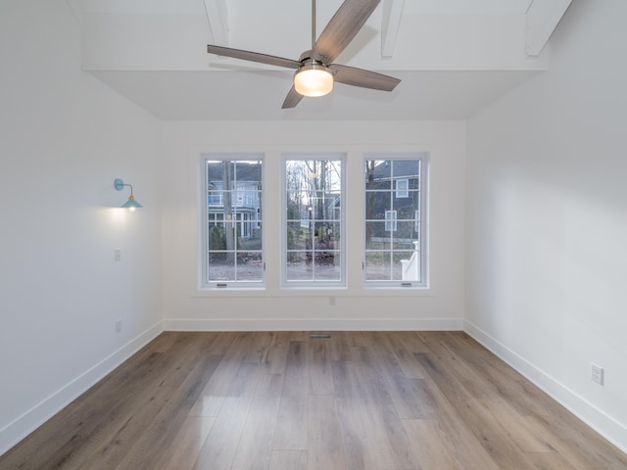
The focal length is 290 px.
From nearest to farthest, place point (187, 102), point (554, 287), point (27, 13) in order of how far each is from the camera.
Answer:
1. point (27, 13)
2. point (554, 287)
3. point (187, 102)

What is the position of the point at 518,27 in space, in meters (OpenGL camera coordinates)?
(1.64, 1.65, -2.28)

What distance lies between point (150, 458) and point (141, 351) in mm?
1581

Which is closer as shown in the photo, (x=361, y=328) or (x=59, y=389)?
(x=59, y=389)

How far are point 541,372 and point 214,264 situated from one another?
3.49 meters

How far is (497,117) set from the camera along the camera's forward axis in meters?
2.85

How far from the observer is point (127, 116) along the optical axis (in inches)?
110

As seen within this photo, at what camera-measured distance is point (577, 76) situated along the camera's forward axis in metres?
2.01

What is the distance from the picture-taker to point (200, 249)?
3537 millimetres

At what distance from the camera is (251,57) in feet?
5.33

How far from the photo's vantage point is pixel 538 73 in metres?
2.33

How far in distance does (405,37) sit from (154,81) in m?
2.13

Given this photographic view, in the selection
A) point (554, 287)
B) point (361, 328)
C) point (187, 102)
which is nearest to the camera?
point (554, 287)

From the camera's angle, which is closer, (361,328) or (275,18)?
(275,18)

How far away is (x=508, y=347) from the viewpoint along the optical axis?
2.71 m

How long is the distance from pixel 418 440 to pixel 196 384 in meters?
1.73

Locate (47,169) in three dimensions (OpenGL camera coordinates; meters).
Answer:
(-1.83, 0.45, -1.97)

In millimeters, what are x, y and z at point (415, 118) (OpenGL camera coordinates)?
(1208, 1370, -3365)

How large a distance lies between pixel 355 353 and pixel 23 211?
2834 millimetres

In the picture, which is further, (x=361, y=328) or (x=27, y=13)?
(x=361, y=328)

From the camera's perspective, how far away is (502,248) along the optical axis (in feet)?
9.23

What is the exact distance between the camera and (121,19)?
2.27 m

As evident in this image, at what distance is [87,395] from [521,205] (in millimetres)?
3953
